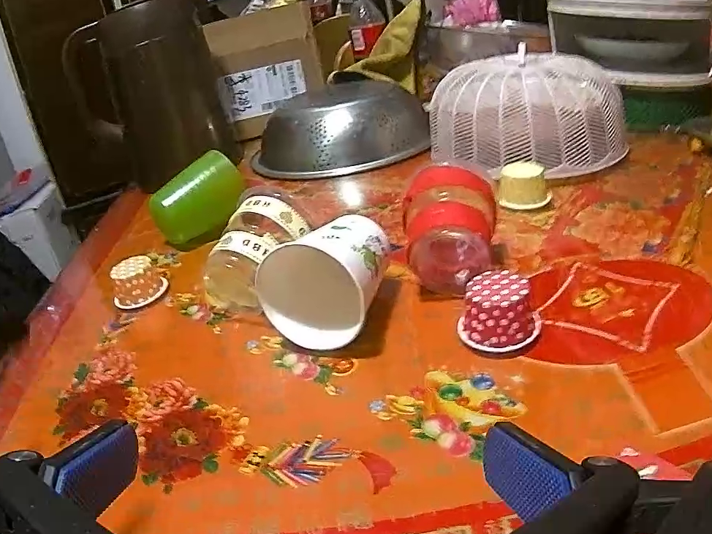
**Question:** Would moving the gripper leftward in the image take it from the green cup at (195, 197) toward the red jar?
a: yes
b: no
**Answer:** b

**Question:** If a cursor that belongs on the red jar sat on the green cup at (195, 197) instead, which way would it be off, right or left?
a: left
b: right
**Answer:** a

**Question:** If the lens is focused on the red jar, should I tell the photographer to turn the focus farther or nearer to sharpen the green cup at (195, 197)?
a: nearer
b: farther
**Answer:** b

